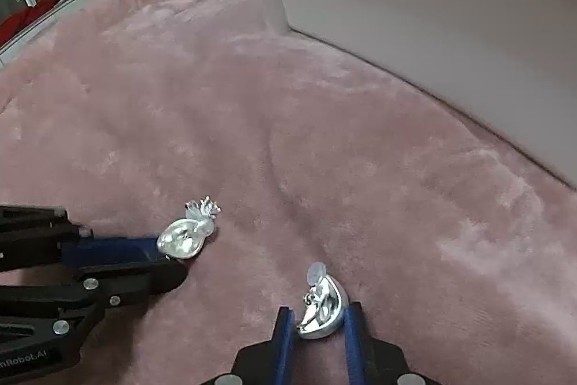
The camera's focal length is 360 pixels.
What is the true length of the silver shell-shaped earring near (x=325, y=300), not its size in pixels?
0.023 m

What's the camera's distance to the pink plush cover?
0.120 m

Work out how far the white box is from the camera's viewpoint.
0.103 m

